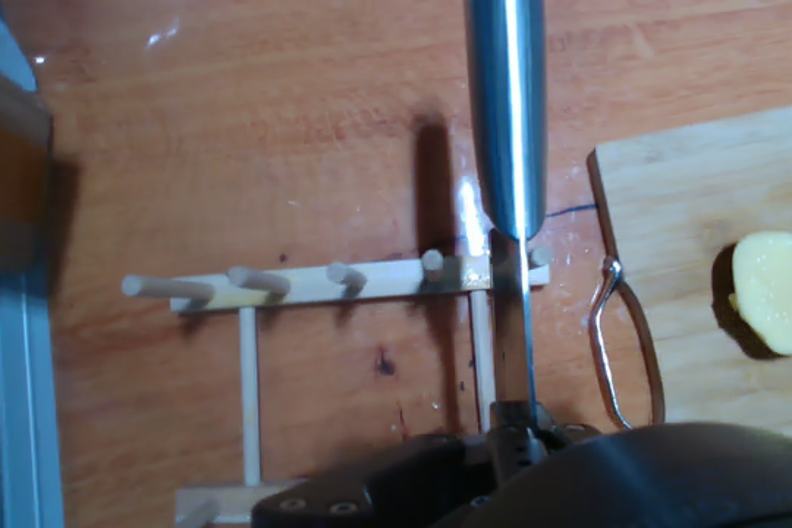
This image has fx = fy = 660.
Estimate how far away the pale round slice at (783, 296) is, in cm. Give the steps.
True size ≈ 6.2 cm
Opposite edges: (781, 233), (785, 354)
Size in pixels = √((785 − 781)² + (354 − 233)²) = 121 px
Depth = focal length × true size ÷ size in pixels = 660 × 6.2 ÷ 121 = 33.8 cm
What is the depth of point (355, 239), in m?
0.387
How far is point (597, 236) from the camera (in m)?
0.382
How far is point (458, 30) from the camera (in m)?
0.396
